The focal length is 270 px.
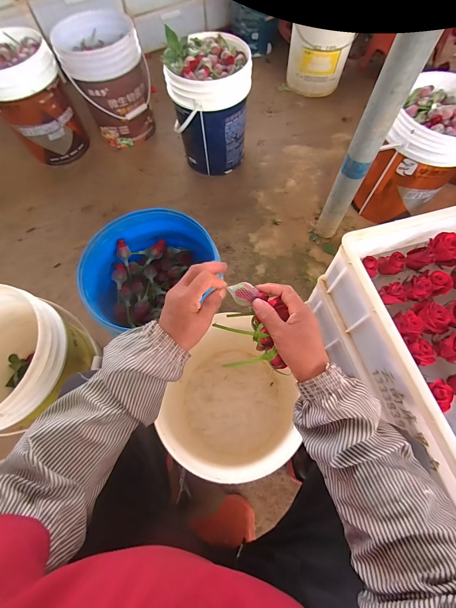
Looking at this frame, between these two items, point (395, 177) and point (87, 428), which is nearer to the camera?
point (87, 428)

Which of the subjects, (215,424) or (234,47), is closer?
(215,424)

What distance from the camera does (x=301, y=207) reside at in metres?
1.107

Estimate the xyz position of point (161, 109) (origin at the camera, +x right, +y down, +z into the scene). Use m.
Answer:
(-0.334, -0.970, 1.349)

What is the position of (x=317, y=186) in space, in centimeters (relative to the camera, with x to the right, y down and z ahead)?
(37.6, -49.3, 113.4)

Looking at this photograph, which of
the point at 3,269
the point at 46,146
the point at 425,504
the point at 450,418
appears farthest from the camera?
the point at 46,146

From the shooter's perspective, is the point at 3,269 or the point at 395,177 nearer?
the point at 395,177

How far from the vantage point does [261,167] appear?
1185mm

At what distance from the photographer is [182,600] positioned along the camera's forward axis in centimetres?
21.8

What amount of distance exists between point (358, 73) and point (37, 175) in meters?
1.651

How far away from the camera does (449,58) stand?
4.452 feet

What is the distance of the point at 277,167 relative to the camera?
118.5cm

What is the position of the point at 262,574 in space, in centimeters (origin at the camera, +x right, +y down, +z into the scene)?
(4.3, 34.0, 34.0)

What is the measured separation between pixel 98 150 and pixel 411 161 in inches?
50.72

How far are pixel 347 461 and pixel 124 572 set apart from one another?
0.753 feet

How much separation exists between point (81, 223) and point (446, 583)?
51.36 inches

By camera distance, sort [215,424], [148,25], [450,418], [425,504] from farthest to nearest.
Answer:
[148,25] > [215,424] > [450,418] > [425,504]

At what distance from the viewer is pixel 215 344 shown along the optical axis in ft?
2.520

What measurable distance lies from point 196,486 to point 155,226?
71.0 cm

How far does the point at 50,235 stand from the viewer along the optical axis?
1091mm

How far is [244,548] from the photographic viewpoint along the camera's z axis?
1.175ft

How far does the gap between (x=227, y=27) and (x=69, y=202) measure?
1376 mm

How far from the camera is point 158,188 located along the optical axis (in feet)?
3.719
